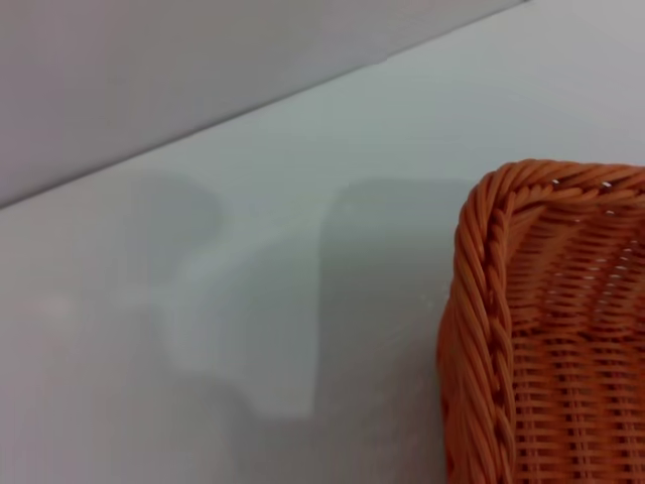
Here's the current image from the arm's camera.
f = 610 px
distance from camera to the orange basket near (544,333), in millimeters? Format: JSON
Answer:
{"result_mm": 285}
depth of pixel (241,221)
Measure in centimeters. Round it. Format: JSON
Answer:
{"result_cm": 28}
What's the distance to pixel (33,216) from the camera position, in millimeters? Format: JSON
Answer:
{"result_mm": 267}
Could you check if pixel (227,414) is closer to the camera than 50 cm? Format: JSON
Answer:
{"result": true}
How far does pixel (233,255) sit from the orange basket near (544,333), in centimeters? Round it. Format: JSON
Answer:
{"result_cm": 15}
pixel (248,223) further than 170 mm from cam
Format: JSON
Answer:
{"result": true}
